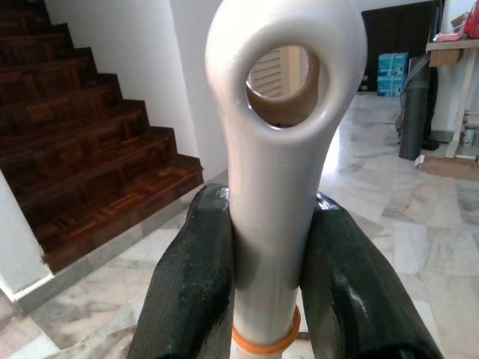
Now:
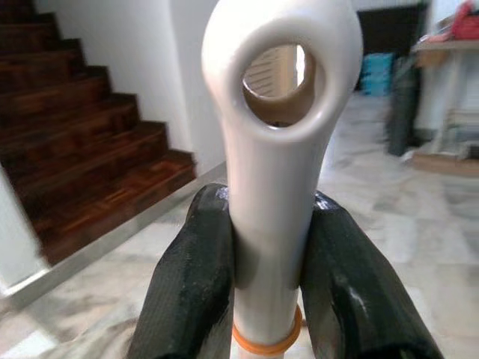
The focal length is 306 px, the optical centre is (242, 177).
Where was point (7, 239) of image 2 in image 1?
[13, 246]
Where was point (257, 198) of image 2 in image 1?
moved
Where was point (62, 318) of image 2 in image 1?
[64, 324]
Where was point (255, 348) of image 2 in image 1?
moved
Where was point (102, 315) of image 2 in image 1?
[103, 322]
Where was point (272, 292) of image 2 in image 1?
on the gripper
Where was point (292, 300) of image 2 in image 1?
on the gripper
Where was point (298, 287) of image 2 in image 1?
on the gripper
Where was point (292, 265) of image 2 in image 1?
on the gripper
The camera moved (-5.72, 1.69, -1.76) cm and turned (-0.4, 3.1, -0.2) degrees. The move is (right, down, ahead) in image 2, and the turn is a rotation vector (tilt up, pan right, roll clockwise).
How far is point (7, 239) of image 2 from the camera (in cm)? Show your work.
In image 1: (13, 246)
Lens distortion: small
With the camera's turn undone = (13, 246) rotated by (0.4, -3.1, 0.2) degrees = (-14, 246)
Shift in x = -14 - 7 = -21 px
Pixels from centre = -14 - 242 = -256 px
Depth = (focal length * move right - pixels from centre * move ahead) / shift = (306 * (-5.72) - (-256) * (-1.76)) / (-21) = (-1750.32 - 450.56) / (-21) = -2200.88 / (-21) = 104.8 cm
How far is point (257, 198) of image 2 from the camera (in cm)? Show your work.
In image 1: it moved, so can't triangulate
Depth by eye: about 6.6 cm
